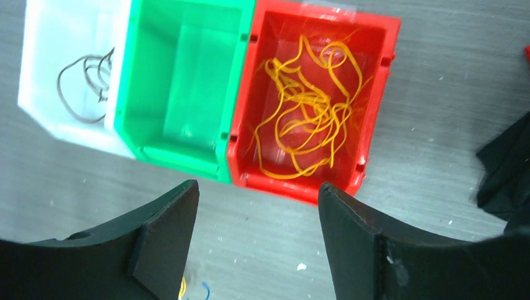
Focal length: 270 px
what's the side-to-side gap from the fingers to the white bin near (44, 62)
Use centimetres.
left: 23.8
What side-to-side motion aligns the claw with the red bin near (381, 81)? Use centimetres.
right: 10.1
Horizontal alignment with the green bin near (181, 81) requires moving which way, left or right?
left
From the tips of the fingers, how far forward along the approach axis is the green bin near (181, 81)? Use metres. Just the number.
0.199
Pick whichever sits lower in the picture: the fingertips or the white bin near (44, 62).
the fingertips
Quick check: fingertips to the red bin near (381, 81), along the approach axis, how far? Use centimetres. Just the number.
10.3
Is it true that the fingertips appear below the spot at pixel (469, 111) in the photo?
yes
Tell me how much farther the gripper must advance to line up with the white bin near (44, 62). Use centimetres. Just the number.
18.6
